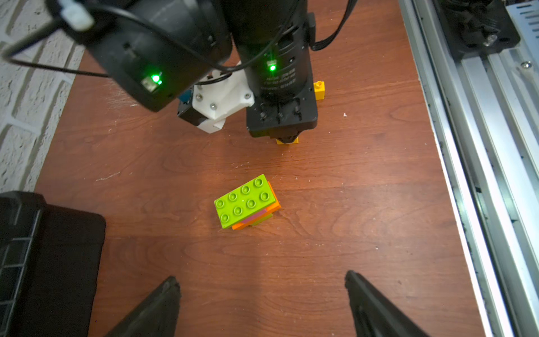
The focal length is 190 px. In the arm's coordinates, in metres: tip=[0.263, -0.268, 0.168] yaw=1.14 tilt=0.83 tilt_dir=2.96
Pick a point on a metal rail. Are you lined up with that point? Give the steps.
Metal rail: at (481, 146)
Where the gripper would land if it went straight down: (297, 256)
Gap right in the image ≈ 0.229 m
Gap up in the image ≈ 0.121 m
Image right, in the arm's axes = (cos(yaw), sin(yaw)) = (cos(1.14), sin(1.14)) = (0.418, 0.909)
Image up, in the arm's axes = (-sin(yaw), cos(yaw)) = (-0.909, 0.418)
Move = gap right * image right + gap up * image up = 0.229 * (0.418, 0.909) + 0.121 * (-0.909, 0.418) = (-0.014, 0.259) m
Goal = tip + move = (0.263, -0.268) + (-0.014, 0.259) = (0.249, -0.009) m
Distance to move = sqrt((-0.014)^2 + 0.259^2) = 0.259 m
Lined up (within 0.02 m)? 0.259 >= 0.02, so no
